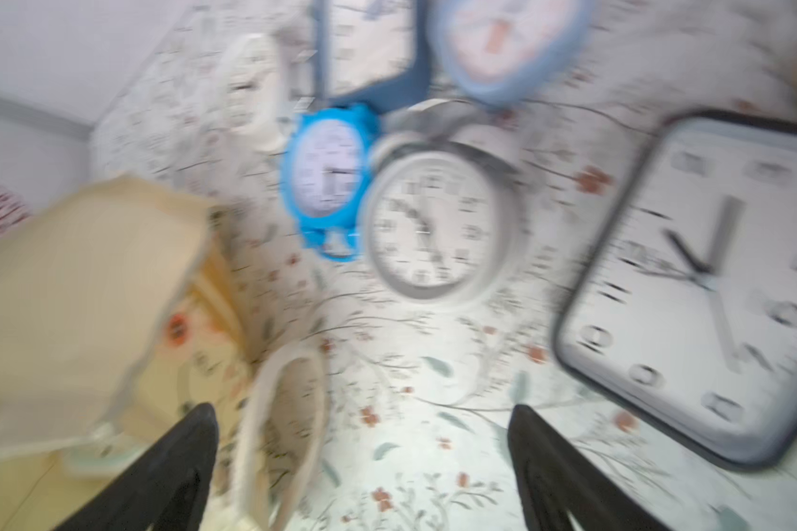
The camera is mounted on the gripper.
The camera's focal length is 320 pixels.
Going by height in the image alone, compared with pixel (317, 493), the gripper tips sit higher.
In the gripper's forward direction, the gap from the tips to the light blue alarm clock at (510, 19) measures 205 mm.
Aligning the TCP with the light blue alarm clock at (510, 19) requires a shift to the right.
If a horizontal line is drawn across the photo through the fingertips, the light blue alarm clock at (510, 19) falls above it.
